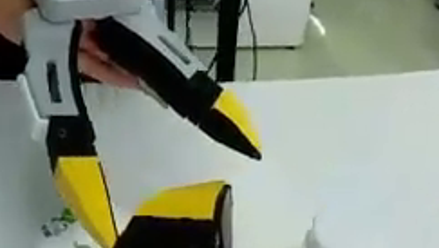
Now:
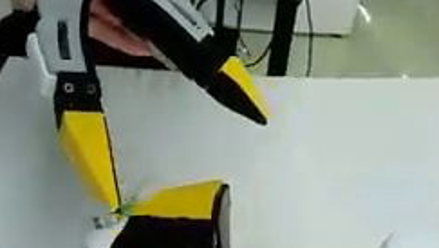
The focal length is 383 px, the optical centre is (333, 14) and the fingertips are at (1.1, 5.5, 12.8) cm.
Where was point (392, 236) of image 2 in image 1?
[321, 214]
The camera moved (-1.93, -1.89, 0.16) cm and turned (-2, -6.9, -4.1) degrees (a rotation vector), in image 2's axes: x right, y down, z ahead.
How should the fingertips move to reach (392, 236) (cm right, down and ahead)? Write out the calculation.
In image 1: (321, 214)
Lens distortion: too large to triangulate
Estimated depth ≈ 15.0 cm
Right of the camera ≈ 2.7 cm
Down from the camera ≈ 10.0 cm
Offset = (right, down, depth) - fingertips = (2.7, 10.0, 15.0) - (1.1, 5.5, 12.8) = (1.6, 4.5, 2.2) cm
Would the fingertips close on that exact spot? no
